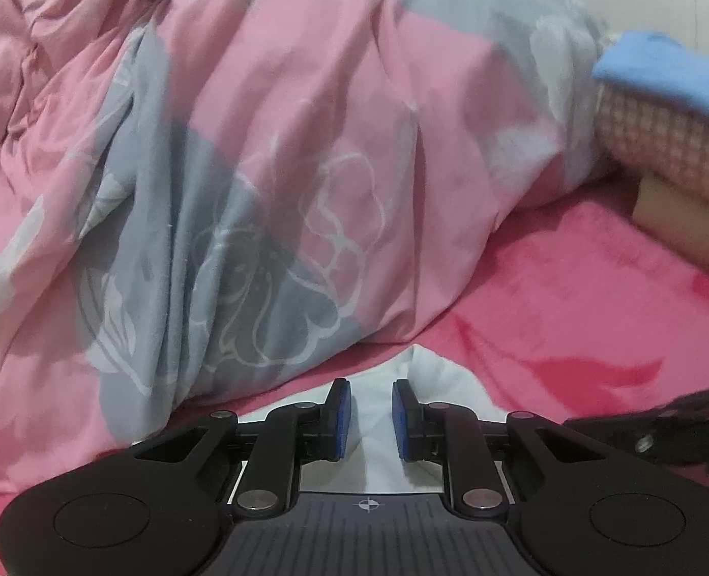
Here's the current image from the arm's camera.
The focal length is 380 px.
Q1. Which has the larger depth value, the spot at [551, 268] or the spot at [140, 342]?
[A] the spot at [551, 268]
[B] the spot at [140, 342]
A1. A

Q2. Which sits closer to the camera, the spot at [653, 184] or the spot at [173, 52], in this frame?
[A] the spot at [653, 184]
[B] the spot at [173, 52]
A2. B

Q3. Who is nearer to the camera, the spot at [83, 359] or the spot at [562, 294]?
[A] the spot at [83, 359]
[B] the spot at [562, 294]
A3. A

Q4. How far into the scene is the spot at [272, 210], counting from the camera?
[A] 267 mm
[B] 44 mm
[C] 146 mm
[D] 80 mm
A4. C

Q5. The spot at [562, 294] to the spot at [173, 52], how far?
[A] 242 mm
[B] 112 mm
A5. A

